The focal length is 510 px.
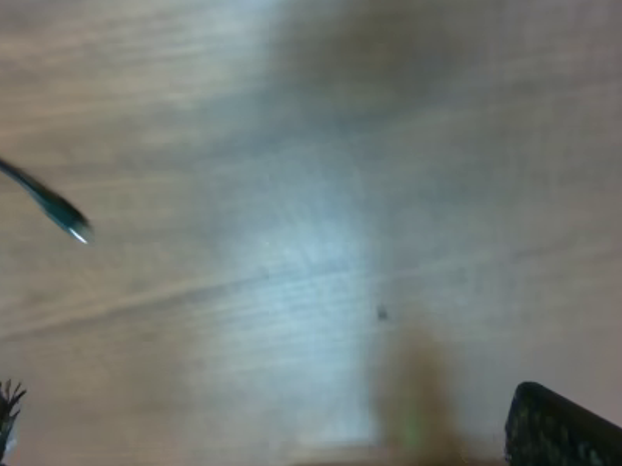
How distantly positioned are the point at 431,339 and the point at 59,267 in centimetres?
24.4

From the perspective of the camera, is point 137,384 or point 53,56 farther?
point 137,384

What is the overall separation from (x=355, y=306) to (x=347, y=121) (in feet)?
0.391

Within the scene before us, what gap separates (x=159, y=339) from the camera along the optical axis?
0.343 metres

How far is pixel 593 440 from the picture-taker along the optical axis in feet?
0.257

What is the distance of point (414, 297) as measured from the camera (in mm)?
312

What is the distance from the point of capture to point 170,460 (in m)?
0.414

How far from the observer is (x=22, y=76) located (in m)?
0.251

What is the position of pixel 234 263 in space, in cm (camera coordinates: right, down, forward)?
(-4.7, 1.8, 30.6)

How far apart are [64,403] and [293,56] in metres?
0.324

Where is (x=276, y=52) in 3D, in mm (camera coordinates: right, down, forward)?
(-17, -87, 240)

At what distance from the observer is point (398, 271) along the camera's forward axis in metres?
0.302

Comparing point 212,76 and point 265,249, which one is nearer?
point 212,76

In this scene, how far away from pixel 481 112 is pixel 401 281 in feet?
0.351

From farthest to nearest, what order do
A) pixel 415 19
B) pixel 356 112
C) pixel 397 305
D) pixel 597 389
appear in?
pixel 597 389 → pixel 397 305 → pixel 356 112 → pixel 415 19

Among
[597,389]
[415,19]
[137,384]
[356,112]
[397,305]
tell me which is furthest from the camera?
[137,384]

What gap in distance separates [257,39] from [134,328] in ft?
0.694

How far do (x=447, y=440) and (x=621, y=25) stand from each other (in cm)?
28.4

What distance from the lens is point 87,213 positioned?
29.3 centimetres

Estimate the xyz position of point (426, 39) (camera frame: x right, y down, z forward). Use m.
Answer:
(0.053, -0.089, 0.235)

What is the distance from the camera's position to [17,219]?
0.299m

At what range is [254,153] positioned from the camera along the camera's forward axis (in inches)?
10.55

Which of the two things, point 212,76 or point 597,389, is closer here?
point 212,76
